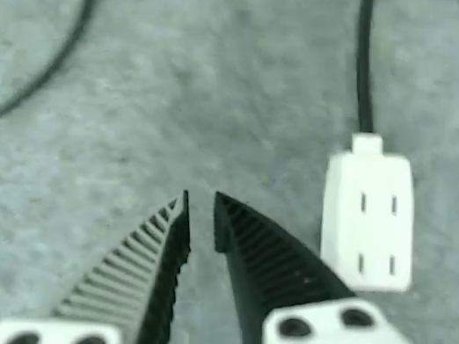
1. In the real world, how long is the outlet socket near 367,221? I need it in millimetres.
About 61 millimetres
2. Find the depth of the outlet socket near 367,221. I need it in millimetres.
About 148 millimetres
